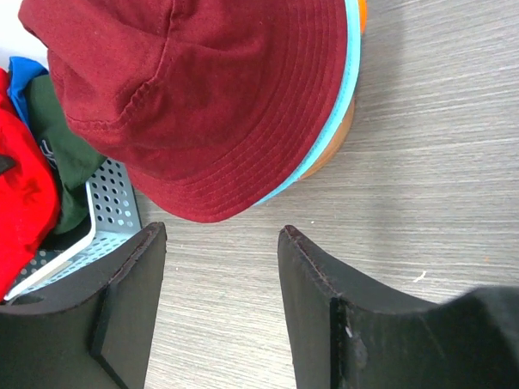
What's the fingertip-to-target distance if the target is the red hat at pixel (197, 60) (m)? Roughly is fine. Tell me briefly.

Estimated at 0.09 meters.

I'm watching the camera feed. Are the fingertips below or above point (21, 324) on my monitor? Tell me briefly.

The fingertips appear above point (21, 324) in the photo.

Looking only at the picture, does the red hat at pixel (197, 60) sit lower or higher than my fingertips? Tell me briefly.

In the picture, the red hat at pixel (197, 60) appears higher than the fingertips.

